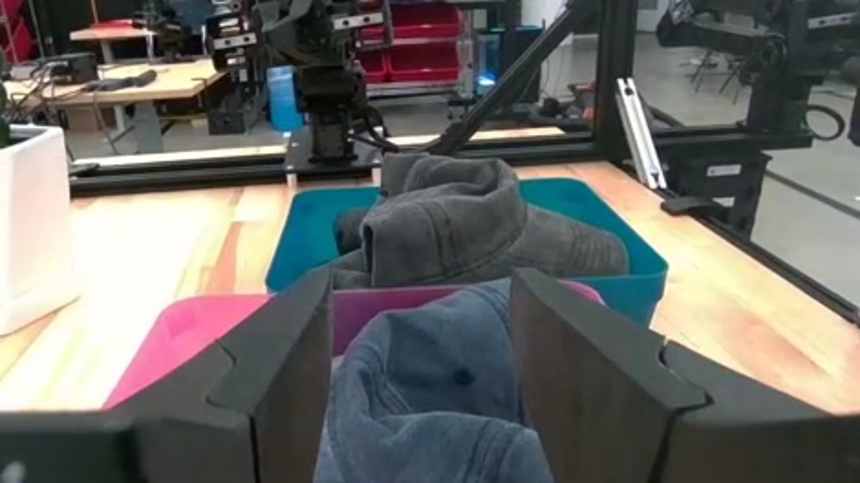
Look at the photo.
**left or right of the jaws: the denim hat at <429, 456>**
right

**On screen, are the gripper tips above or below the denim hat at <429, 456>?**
above

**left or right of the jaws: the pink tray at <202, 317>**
left

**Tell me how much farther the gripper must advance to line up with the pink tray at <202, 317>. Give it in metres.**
0.207

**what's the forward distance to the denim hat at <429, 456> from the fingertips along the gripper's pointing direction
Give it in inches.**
3.0

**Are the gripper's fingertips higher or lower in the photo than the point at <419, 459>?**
higher

